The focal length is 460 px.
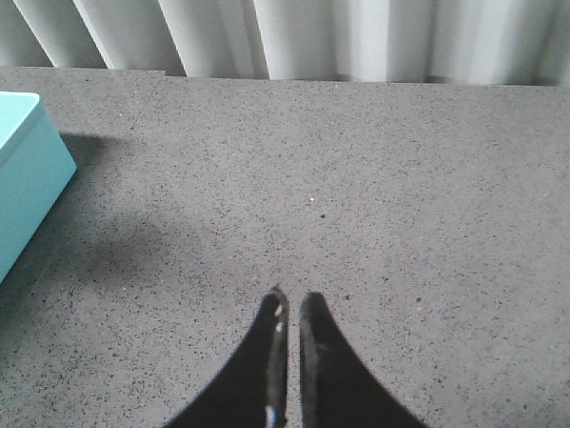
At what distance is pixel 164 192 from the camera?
1.707ft

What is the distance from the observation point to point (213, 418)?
0.068 m

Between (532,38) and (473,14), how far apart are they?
0.071 m

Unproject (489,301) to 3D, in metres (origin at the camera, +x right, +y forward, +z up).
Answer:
(0.168, 0.387, -0.072)

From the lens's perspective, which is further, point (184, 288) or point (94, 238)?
point (94, 238)

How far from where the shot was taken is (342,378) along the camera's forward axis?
7.6 cm

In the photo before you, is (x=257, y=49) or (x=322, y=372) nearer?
(x=322, y=372)

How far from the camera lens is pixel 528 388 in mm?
344

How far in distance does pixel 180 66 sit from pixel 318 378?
2.217ft

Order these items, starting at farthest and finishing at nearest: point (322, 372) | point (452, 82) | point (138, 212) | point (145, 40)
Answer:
point (145, 40) > point (452, 82) > point (138, 212) > point (322, 372)

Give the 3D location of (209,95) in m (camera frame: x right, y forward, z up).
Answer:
(-0.100, 0.617, 0.157)

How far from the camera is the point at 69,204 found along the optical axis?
20.78 inches

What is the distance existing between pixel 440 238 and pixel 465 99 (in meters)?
0.199

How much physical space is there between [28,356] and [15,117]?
26.7 cm

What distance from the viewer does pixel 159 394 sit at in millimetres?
383

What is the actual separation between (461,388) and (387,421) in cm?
32.6

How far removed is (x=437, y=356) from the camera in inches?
14.47

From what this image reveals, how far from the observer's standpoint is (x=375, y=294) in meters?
0.407

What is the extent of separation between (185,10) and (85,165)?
0.230 meters

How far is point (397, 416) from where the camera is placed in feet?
0.215

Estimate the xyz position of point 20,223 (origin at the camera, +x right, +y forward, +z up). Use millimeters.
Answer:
(-268, 478, -9)

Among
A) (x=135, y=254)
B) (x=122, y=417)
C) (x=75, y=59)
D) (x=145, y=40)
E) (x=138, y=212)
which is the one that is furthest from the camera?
(x=75, y=59)

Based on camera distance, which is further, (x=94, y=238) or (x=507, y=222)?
(x=94, y=238)
